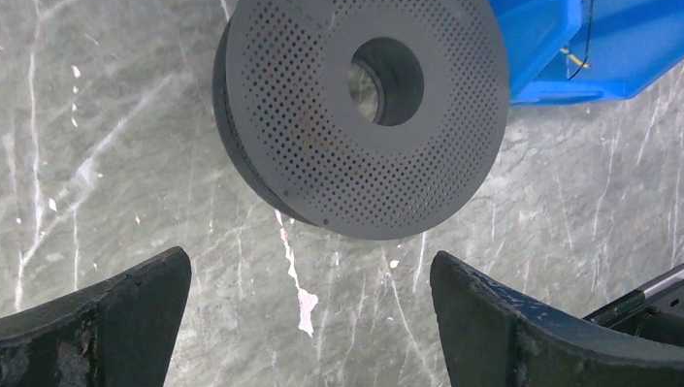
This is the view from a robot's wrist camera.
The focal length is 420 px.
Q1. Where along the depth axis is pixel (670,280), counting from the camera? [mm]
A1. 510

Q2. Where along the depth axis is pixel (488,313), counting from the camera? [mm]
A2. 96

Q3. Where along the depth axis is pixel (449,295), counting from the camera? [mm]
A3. 124

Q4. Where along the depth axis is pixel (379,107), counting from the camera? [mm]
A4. 332

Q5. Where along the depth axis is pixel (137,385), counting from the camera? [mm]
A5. 104

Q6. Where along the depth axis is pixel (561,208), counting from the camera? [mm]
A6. 428

